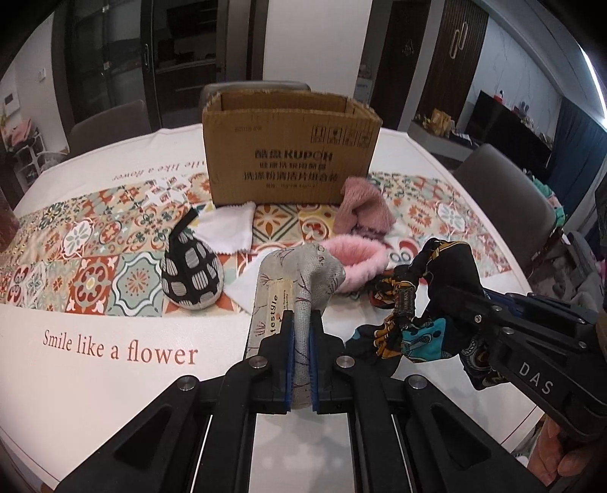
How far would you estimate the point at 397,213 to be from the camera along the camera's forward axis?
383 millimetres

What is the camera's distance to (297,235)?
1.061ft

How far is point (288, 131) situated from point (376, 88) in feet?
11.877

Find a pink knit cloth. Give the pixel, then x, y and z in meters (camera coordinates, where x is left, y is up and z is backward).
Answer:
(362, 212), at (-0.087, 0.065, -0.320)

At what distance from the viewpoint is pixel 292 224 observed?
335 millimetres

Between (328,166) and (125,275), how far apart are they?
32.0cm

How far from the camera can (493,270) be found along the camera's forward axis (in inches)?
12.92

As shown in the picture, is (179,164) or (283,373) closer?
(283,373)

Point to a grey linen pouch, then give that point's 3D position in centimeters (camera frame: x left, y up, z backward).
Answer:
(303, 273), at (-0.1, -0.7, -10.7)

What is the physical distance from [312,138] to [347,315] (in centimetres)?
22.0

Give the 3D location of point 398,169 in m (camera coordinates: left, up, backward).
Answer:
(-0.229, 0.208, -0.489)

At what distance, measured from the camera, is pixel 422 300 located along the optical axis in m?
0.277

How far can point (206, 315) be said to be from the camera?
0.778 ft

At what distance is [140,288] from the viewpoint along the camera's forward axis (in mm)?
244

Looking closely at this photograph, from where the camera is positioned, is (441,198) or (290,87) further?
(290,87)

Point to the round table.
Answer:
(113, 379)

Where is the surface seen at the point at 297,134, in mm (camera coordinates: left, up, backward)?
(4, 153, -261)

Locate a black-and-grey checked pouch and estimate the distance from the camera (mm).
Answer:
(191, 273), 213 mm

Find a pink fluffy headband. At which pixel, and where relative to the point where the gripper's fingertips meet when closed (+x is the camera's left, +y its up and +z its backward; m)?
(360,261), offset (-0.069, 0.031, -0.132)

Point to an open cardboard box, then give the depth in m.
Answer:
(288, 151), 0.280 m

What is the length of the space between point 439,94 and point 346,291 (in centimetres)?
285.8

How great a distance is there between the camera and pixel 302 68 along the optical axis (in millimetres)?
1064

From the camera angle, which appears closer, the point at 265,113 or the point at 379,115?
the point at 265,113
